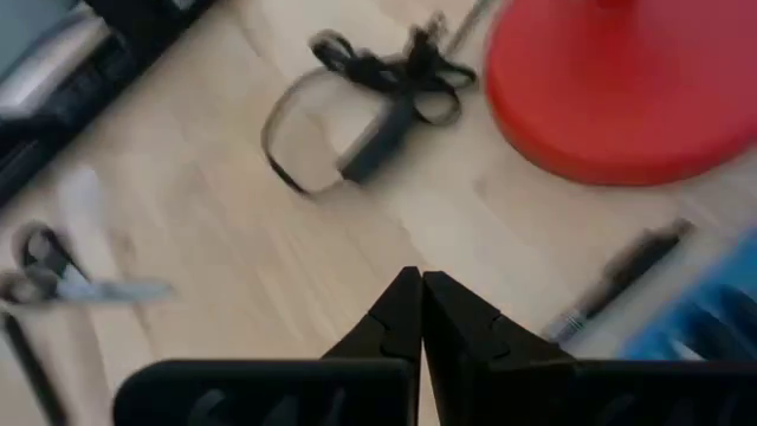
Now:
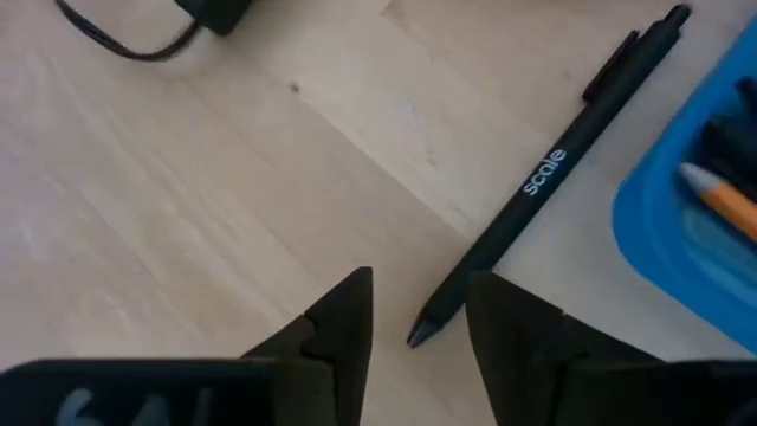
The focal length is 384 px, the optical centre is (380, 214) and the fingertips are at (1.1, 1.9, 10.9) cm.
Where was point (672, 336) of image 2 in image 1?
out of view
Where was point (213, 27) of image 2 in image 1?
[352, 179]
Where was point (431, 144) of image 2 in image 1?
[489, 283]
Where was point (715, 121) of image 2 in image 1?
[697, 312]
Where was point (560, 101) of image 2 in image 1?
[585, 271]
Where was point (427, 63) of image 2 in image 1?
[497, 228]
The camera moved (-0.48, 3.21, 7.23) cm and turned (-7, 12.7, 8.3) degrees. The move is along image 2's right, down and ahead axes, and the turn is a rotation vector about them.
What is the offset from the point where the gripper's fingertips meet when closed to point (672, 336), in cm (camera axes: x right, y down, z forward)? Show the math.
In image 1: out of view, so can't triangulate
Depth by eye ~ 12.0 cm
Right of the camera = (x - centre x) * depth / focal length = (672 - 380) * 12.0 / 384 = 9.1 cm
Down from the camera = (y - centre y) * depth / focal length = (336 - 214) * 12.0 / 384 = 3.8 cm
Offset = (right, down, depth) - fingertips = (9.1, 3.8, 12.0) - (1.1, 1.9, 10.9) = (8.0, 1.9, 1.1) cm
Between the fingers? no
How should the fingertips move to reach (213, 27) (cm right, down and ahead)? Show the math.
In image 1: (352, 179)
Lens distortion: small
Corrected for the turn = (352, 179) rotated by (7, -12.7, -8.3) degrees = (254, 139)
Disparity in y = 139 - 27 = 112 px
Pixels from centre = 139 - 214 = -75 px
Depth = (focal length * move down - pixels from centre * move ahead) / disparity = (384 * 3.21 - (-75) * 7.23) / 112 = (1232.64 - (-542.25)) / 112 = 1774.89 / 112 = 15.8 cm
Right of the camera ~ -7.0 cm
Down from the camera ~ -7.8 cm
Offset = (right, down, depth) - fingertips = (-7.0, -7.8, 15.8) - (1.1, 1.9, 10.9) = (-8.1, -9.7, 4.9) cm
Between the fingers? no
